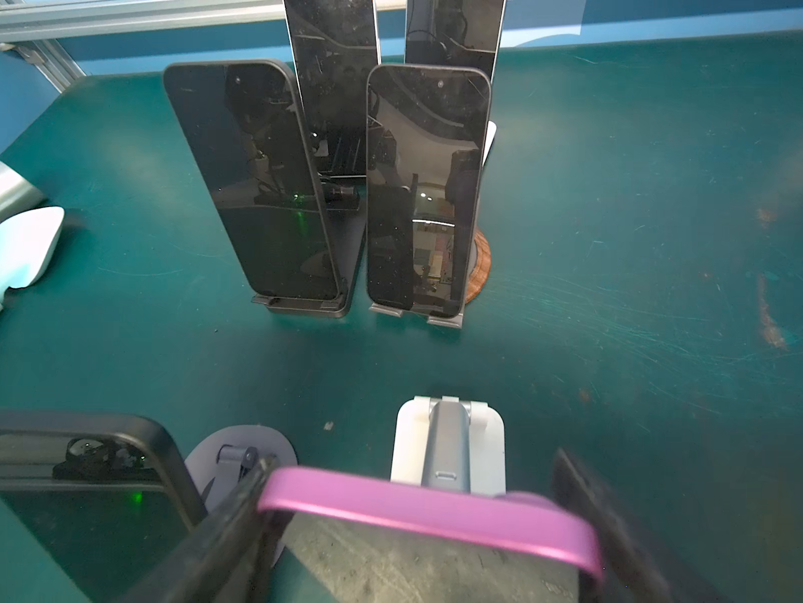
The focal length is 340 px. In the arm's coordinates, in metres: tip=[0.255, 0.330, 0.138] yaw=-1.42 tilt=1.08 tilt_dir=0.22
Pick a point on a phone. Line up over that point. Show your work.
Phone: pixel (426, 111)
Spot straight below the gripper: (424, 493)
Error right in the picture ≈ 0.012 m
Error up in the picture ≈ 0.169 m
Picture right, in the arm's axes = (cos(yaw), sin(yaw)) = (cos(-1.42), sin(-1.42)) = (0.150, -0.989)
Picture up, in the arm's axes = (-sin(yaw), cos(yaw)) = (0.989, 0.150)
Move = error right × picture right + error up × picture up = 0.012 × (0.150, -0.989) + 0.169 × (0.989, 0.150) = (0.169, 0.013) m
Target = tip + move = (0.255, 0.330) + (0.169, 0.013) = (0.424, 0.343) m
Length of the move = √(0.169² + 0.013²) = 0.169 m
Lined up already (within 0.02 m)? 0.169 ≥ 0.02, so no
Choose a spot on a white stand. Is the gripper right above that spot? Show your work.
White stand: pixel (487, 430)
Spot straight below the gripper: (424, 493)
Error right in the picture ≈ 0.036 m
Error up in the picture ≈ 0.036 m
Picture right, in the arm's axes = (cos(yaw), sin(yaw)) = (cos(-1.42), sin(-1.42)) = (0.150, -0.989)
Picture up, in the arm's axes = (-sin(yaw), cos(yaw)) = (0.989, 0.150)
Move = error right × picture right + error up × picture up = 0.036 × (0.150, -0.989) + 0.036 × (0.989, 0.150) = (0.041, -0.030) m
Target = tip + move = (0.255, 0.330) + (0.041, -0.030) = (0.296, 0.300) m
Length of the move = √(0.041² + (-0.030)²) = 0.051 m
Lined up (within 0.02 m)? 0.051 ≥ 0.02, so no
